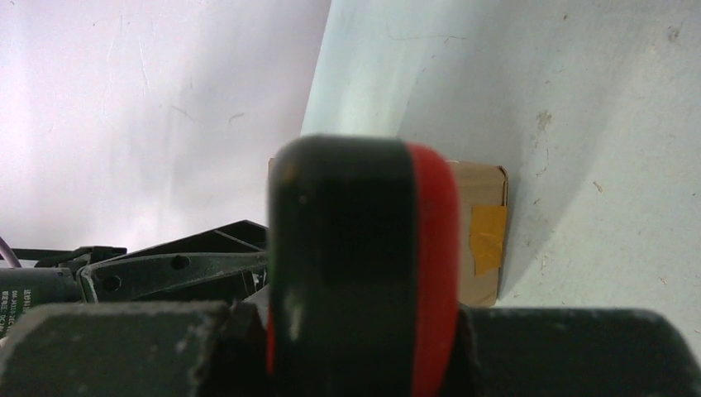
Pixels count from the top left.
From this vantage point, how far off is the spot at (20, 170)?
60.8 cm
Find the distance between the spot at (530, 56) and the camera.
23.9 cm
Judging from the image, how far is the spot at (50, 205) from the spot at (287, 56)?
51.8 cm
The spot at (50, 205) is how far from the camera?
64.9 cm
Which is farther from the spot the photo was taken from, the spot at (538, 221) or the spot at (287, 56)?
the spot at (287, 56)
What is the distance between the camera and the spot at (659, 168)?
16.8 cm
